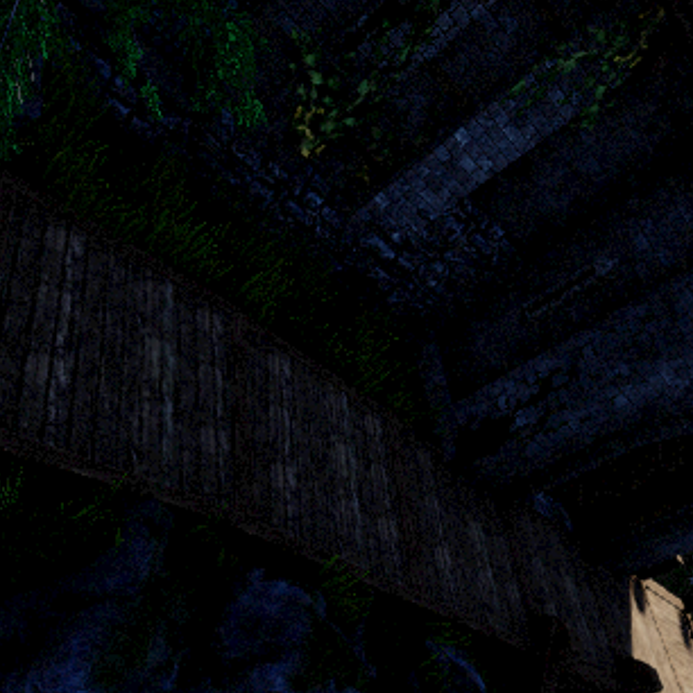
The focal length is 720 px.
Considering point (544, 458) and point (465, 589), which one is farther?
point (544, 458)

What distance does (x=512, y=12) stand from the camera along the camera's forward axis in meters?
9.32

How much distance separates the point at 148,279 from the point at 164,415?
1.72m

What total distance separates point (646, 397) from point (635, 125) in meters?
3.98

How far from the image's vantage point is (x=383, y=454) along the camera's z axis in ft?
32.4

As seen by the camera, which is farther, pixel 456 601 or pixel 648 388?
pixel 648 388

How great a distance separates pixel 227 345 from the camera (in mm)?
8416

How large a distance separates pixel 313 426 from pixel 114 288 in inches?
114

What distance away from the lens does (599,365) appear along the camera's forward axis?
10.1m

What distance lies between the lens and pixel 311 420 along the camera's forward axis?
8.93 meters

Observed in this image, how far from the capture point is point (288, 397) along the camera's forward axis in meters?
8.81

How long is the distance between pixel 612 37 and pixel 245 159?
199 inches

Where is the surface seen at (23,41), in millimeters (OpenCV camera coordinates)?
(-1875, -1771, 4372)

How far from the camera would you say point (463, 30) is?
925 centimetres

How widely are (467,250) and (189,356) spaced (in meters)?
5.69

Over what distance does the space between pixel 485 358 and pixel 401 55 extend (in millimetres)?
4989

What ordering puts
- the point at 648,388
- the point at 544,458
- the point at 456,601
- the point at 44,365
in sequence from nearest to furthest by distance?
the point at 44,365 < the point at 456,601 < the point at 648,388 < the point at 544,458

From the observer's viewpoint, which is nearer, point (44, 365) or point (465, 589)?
point (44, 365)

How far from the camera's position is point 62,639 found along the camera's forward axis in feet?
18.2

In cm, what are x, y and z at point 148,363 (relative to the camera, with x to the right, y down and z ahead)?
(-194, 18, 721)

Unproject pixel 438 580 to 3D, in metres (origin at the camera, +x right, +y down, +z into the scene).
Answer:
(1.20, 3.04, 9.23)

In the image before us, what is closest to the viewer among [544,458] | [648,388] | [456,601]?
[456,601]

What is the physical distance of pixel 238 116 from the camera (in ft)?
22.1
